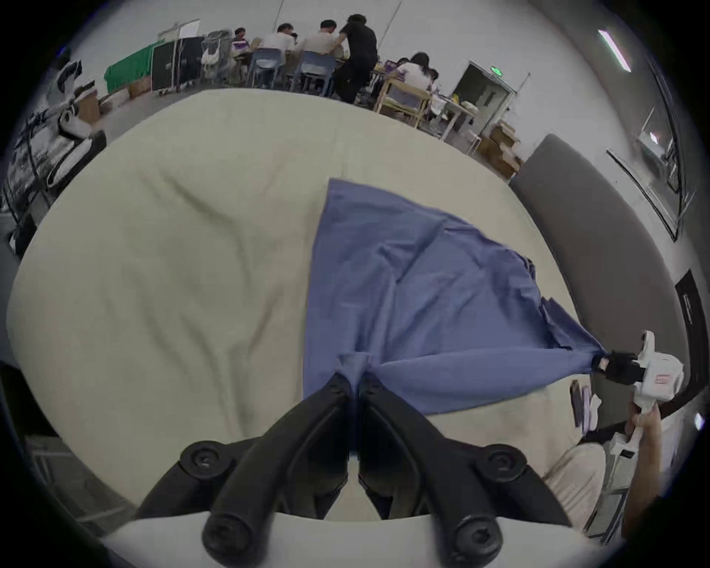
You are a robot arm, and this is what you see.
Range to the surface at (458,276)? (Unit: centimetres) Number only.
35.2
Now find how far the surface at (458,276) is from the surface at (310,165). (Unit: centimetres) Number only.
37.8
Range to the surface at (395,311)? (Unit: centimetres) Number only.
27.0
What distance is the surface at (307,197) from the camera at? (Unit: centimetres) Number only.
34.6
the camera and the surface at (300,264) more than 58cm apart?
No.
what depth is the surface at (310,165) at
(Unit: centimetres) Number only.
40.2
